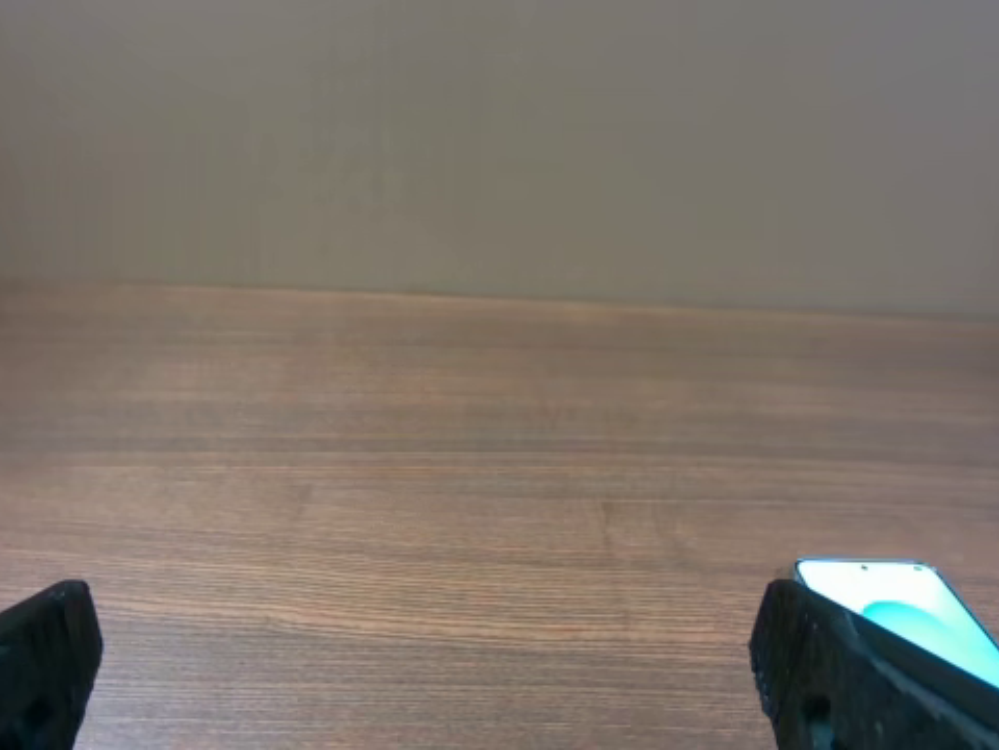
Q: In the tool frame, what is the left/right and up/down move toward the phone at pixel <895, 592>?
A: 0.220 m to the right and 0.159 m down
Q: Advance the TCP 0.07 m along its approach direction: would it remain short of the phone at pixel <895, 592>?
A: Yes
